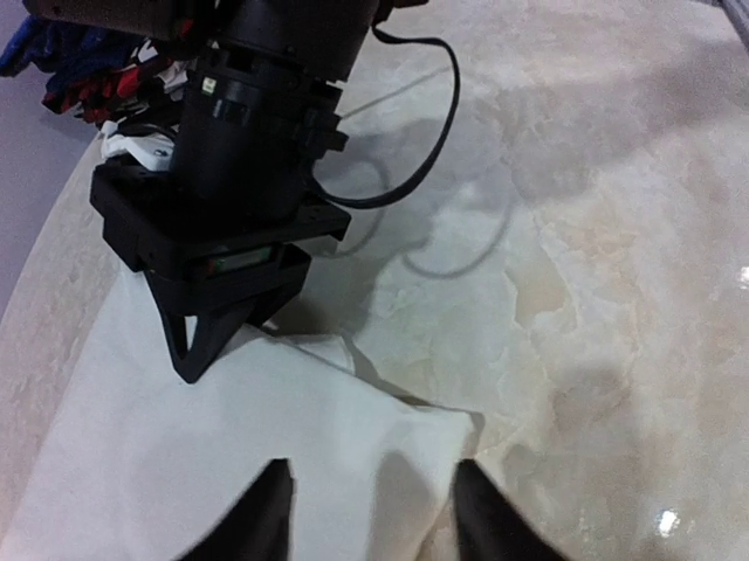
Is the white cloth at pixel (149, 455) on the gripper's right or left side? Left.
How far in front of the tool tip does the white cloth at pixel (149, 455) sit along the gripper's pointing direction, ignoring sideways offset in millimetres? 70mm.
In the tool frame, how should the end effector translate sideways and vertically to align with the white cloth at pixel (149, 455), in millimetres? Left: 133mm / down: 93mm.
